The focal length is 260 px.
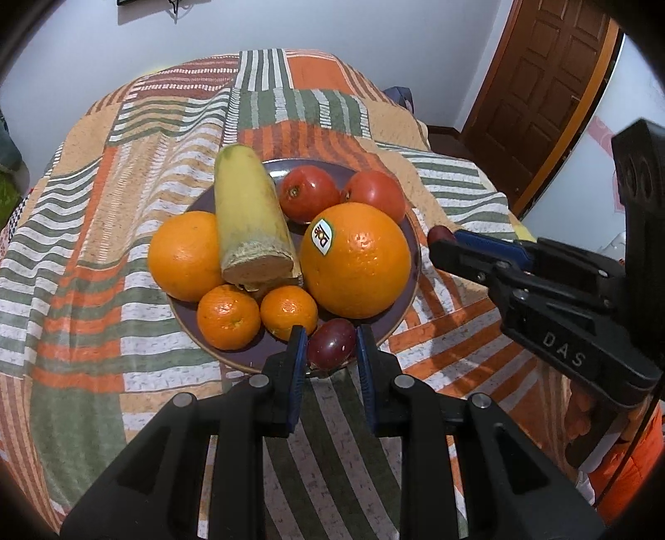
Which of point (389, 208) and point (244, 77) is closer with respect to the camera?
point (389, 208)

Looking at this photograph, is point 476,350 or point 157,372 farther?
point 476,350

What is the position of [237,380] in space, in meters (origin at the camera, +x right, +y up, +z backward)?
(-0.057, -0.067, -0.134)

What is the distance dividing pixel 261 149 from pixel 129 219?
160 mm

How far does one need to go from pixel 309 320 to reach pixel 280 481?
0.313 feet

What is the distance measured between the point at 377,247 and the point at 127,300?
0.563ft

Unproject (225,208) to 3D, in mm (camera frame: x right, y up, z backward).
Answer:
(-58, 32, -126)

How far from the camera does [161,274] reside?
0.13 metres

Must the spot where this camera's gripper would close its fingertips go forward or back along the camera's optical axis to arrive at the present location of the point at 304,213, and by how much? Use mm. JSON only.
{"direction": "forward", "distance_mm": 50}

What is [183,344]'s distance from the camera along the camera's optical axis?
13.8 cm

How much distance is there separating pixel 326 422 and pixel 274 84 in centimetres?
46.5

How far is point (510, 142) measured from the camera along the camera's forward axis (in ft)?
4.50

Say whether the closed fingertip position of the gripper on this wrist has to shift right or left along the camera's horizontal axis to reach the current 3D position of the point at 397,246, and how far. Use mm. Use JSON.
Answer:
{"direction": "right", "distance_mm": 34}

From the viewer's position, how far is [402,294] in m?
0.17

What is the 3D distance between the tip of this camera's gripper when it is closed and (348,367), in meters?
0.03

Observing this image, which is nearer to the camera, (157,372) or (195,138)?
(157,372)

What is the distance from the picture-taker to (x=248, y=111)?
301mm

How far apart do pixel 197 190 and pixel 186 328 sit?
5.59 inches

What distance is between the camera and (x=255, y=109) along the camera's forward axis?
303 mm

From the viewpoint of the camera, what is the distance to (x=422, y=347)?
6.22 inches

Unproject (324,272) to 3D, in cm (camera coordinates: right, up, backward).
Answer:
(-0.5, -0.2, -13.2)

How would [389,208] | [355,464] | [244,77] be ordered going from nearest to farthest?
[355,464] < [389,208] < [244,77]

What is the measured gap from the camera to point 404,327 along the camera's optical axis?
163 mm

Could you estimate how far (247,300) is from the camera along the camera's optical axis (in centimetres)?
13.3

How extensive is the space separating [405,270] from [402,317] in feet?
0.11

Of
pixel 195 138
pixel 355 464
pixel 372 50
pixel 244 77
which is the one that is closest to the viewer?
pixel 355 464

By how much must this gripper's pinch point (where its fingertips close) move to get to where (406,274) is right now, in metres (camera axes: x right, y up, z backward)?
(0.041, 0.031, -0.010)
